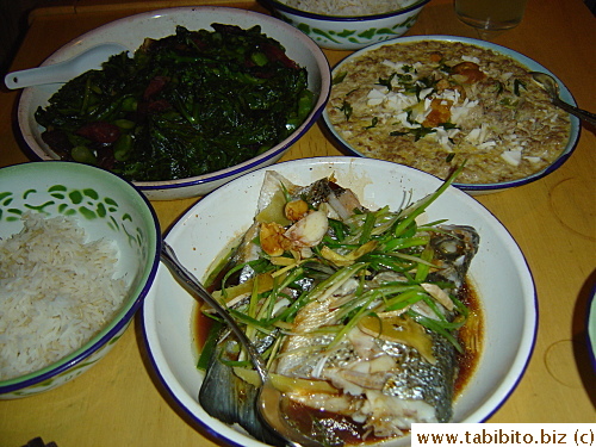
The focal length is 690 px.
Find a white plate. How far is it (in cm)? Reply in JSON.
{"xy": [166, 28], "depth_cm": 62.6}
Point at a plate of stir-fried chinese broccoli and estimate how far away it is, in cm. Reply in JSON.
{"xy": [181, 98], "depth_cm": 53.9}
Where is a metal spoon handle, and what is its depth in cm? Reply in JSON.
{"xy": [212, 303], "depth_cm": 43.1}
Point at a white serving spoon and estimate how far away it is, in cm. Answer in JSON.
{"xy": [64, 67], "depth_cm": 57.5}
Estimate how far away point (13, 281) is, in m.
0.456
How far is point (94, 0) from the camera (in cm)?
73.5
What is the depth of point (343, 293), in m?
0.435
